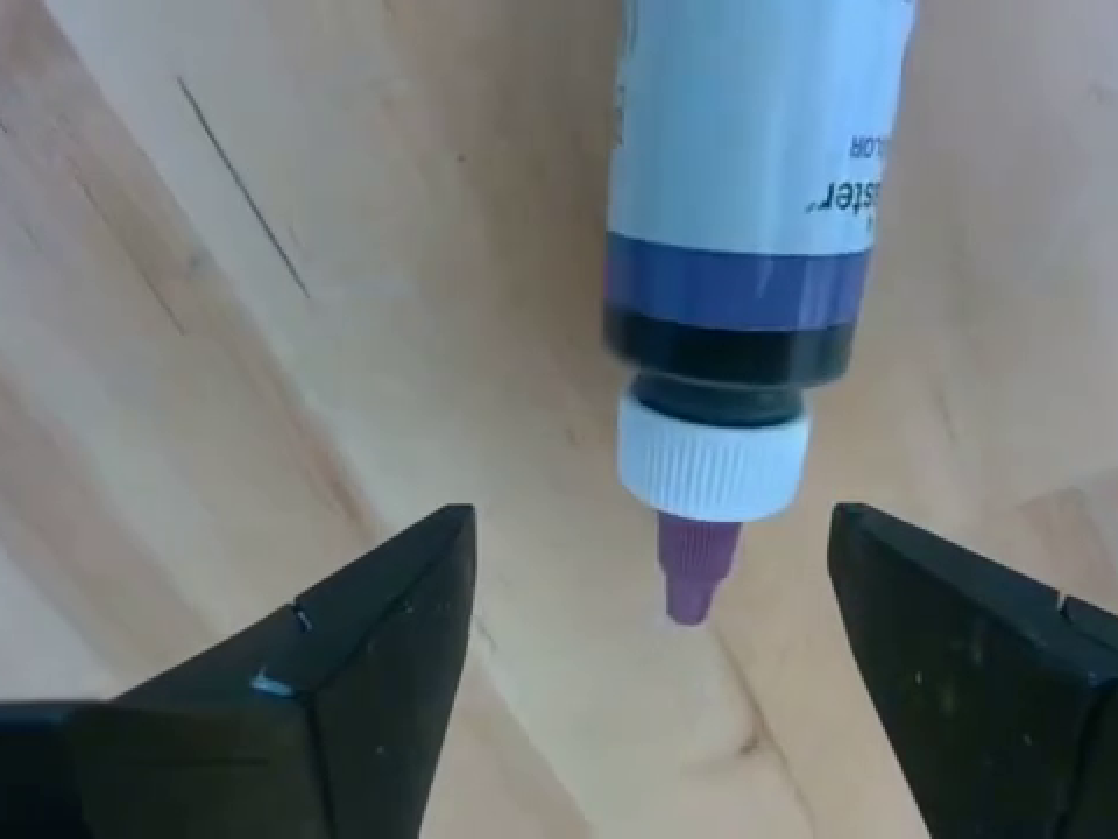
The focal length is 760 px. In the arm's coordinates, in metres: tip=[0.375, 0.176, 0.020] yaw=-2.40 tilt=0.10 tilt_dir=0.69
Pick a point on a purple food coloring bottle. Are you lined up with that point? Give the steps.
Purple food coloring bottle: at (751, 208)
Going straight down, the gripper lands at: (675, 538)
Gap right in the picture ≈ 0.007 m
Gap up in the picture ≈ 0.048 m
Picture right, in the arm's axes = (cos(yaw), sin(yaw)) = (cos(-2.40), sin(-2.40)) = (-0.737, -0.675)
Picture up, in the arm's axes = (-sin(yaw), cos(yaw)) = (0.675, -0.737)
Move = gap right × picture right + gap up × picture up = 0.007 × (-0.737, -0.675) + 0.048 × (0.675, -0.737) = (0.027, -0.040) m
Goal = tip + move = (0.375, 0.176) + (0.027, -0.040) = (0.402, 0.136) m
Distance to move = √(0.027² + (-0.040)²) = 0.048 m
Lined up (within 0.02 m)? 0.048 ≥ 0.02, so no
